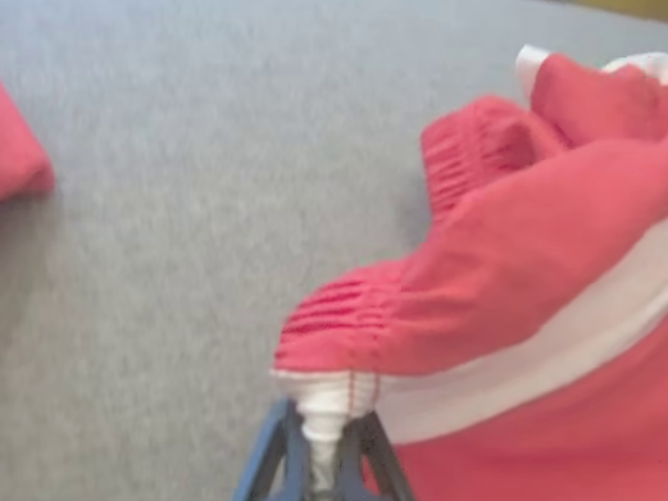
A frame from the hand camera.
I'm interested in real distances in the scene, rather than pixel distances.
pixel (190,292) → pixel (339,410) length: 87 mm
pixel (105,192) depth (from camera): 185 mm
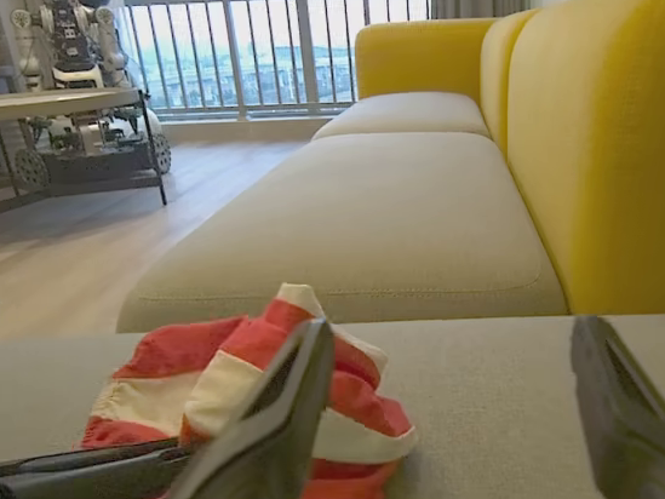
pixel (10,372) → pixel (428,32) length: 2678 mm
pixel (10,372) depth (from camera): 525 mm
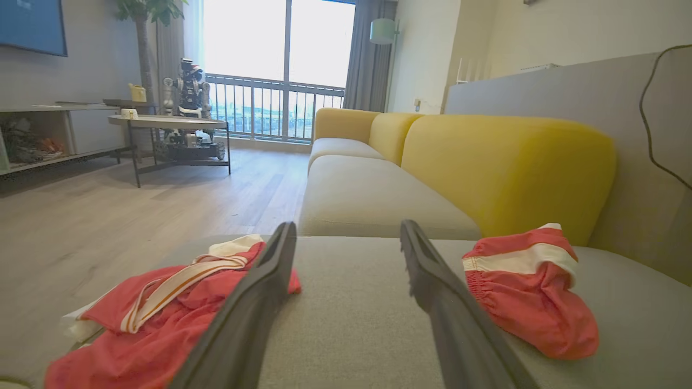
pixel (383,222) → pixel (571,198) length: 547 mm
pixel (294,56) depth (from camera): 3743 mm
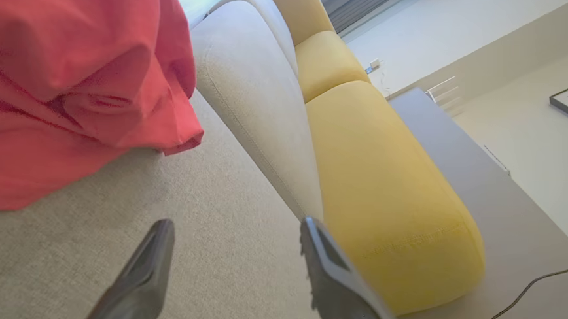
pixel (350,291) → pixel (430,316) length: 1016 mm
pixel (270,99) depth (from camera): 866 mm
